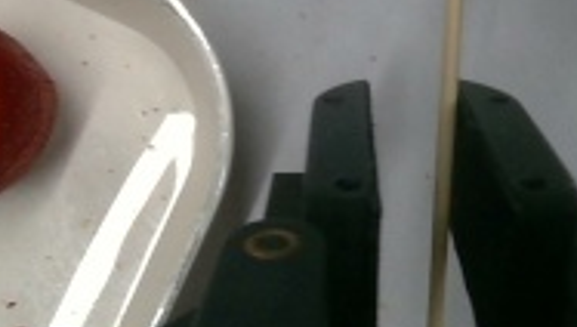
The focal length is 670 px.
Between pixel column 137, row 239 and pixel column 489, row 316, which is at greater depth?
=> pixel column 137, row 239
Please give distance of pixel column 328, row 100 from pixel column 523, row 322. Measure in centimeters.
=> 4
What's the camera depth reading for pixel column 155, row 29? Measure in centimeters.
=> 12
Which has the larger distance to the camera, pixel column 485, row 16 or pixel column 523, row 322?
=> pixel column 485, row 16
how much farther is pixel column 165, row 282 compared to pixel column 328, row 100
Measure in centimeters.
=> 3
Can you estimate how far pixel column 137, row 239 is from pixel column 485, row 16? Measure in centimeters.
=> 8
